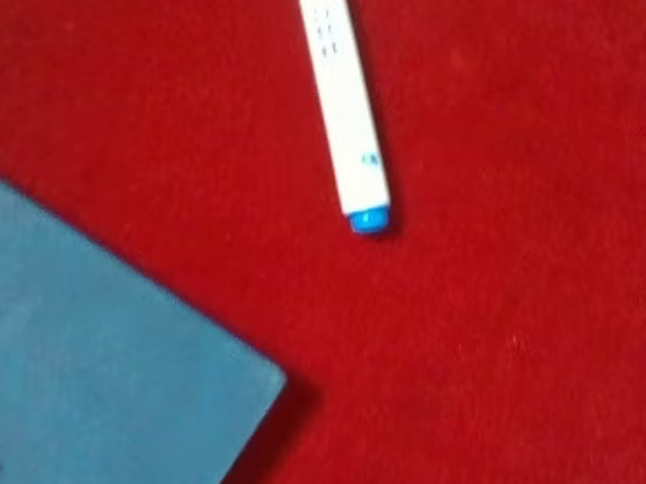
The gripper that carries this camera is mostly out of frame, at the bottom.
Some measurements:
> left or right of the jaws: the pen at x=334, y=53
left
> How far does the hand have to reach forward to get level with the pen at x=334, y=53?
25.4 cm
